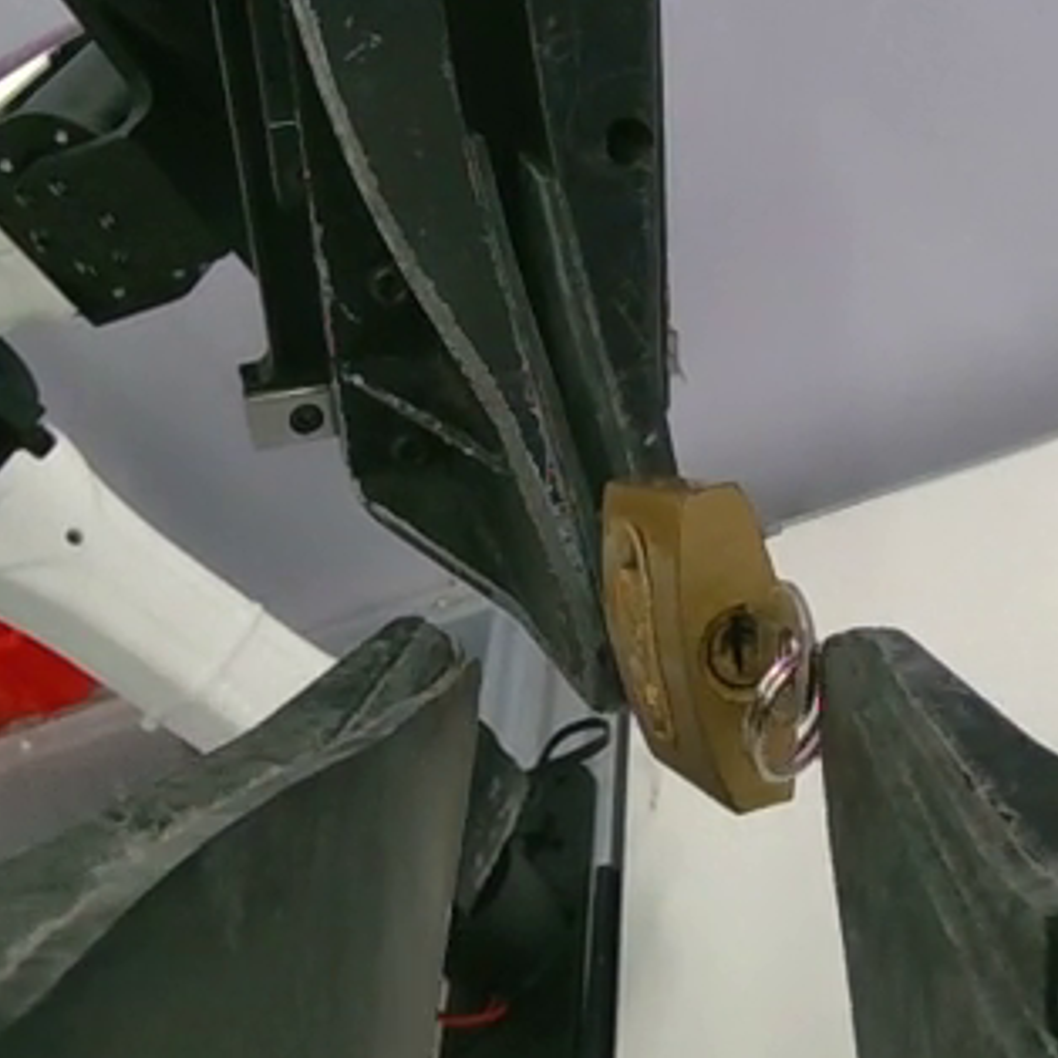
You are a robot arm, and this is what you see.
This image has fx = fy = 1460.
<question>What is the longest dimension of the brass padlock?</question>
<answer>1.5 inches</answer>
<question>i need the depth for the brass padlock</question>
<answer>6.3 inches</answer>
